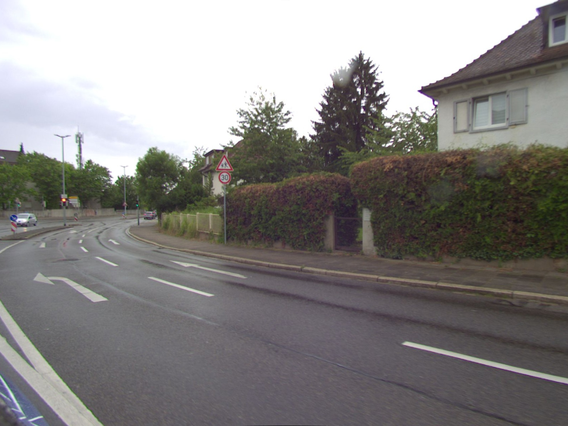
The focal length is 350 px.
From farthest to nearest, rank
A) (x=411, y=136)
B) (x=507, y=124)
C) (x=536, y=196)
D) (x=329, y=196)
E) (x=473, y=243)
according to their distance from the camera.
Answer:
(x=411, y=136), (x=507, y=124), (x=329, y=196), (x=473, y=243), (x=536, y=196)

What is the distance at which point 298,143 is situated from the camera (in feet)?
61.4

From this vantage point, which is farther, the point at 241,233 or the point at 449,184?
the point at 241,233

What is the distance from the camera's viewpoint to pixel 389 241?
1022 cm

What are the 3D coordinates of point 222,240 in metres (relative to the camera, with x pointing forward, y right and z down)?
(16.90, -2.93, 1.28)

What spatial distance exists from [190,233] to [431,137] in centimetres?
1840

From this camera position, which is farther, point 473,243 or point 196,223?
point 196,223

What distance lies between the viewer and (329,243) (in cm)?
1206

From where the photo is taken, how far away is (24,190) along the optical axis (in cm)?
7473

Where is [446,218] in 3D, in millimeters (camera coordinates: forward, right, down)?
(8924, 4114, 127)

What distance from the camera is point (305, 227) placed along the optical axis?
12675 millimetres

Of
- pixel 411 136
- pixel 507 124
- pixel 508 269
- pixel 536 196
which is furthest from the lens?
pixel 411 136

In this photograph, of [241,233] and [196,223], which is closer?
[241,233]

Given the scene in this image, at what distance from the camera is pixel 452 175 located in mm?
8540

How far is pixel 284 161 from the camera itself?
63.5 ft

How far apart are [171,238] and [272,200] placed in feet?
40.4

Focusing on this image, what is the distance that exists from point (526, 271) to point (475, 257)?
1156 millimetres

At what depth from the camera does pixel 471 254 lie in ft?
28.7

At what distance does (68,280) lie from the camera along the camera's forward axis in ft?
29.1

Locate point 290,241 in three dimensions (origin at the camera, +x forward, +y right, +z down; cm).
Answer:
(1340, 25, 106)

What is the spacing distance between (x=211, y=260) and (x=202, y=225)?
308 inches

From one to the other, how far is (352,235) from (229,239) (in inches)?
276

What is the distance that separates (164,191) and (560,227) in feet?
121
